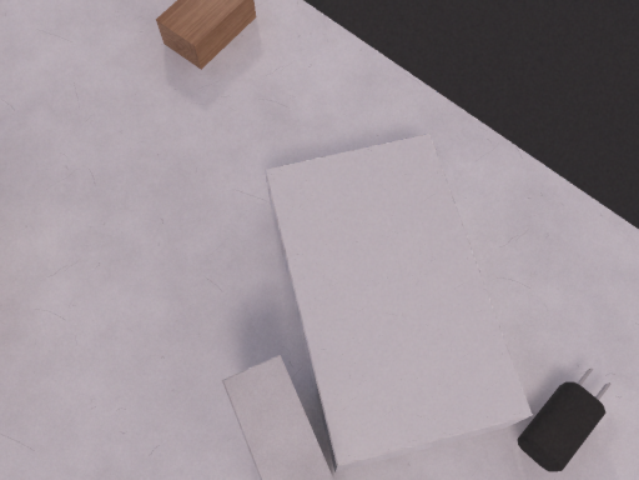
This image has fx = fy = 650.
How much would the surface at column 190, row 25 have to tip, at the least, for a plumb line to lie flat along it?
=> 90°
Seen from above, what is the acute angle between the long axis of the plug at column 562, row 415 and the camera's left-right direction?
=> 47°
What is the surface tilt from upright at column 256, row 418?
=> 90°
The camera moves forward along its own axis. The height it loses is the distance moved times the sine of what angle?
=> 67°
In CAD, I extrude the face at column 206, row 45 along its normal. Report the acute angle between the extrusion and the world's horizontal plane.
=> 1°
